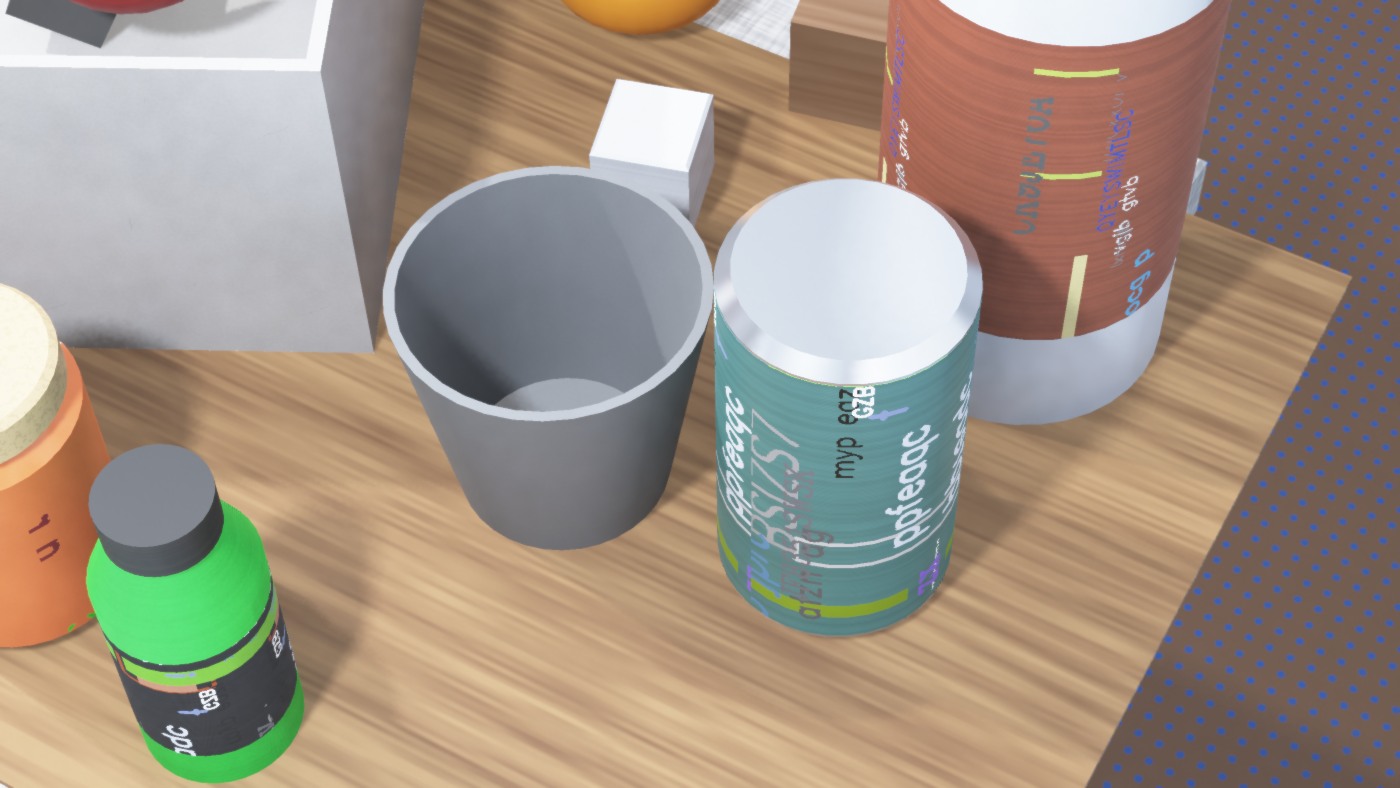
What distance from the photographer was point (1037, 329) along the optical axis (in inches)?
27.36

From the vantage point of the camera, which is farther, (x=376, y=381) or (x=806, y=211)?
(x=376, y=381)

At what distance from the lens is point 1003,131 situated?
63.6 cm

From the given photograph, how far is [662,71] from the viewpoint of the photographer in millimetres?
820

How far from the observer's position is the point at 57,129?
67.6 centimetres

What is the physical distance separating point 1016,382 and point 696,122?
0.129 metres

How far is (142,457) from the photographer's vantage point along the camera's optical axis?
60.1cm

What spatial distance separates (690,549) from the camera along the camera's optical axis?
70.6 centimetres

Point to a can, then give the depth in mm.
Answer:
(841, 402), 598 mm

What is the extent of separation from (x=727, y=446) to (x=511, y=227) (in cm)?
10.0

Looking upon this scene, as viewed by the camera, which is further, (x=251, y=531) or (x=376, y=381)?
(x=376, y=381)

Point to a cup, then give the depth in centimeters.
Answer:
(553, 336), 72.7 centimeters

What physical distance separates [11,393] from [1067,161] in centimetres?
27.4

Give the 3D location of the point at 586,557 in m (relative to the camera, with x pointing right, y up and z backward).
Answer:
(-0.032, -0.046, -0.704)

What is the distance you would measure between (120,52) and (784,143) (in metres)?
0.223

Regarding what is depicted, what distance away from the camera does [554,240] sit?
702 millimetres

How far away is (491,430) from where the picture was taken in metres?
0.645

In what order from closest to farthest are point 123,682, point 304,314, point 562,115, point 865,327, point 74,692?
point 865,327 < point 123,682 < point 74,692 < point 304,314 < point 562,115

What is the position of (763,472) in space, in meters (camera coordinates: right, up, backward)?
(0.016, -0.020, -0.633)
